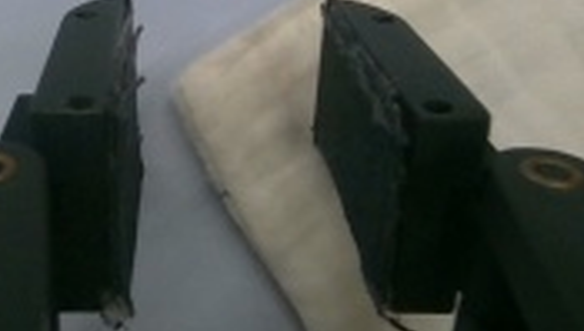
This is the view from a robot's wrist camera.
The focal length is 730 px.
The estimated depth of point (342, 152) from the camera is 10 cm.
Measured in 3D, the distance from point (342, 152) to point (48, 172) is 4 cm.
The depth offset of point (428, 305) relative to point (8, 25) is -3 cm.
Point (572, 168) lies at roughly 8 cm from the camera.
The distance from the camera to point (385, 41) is 9 cm.
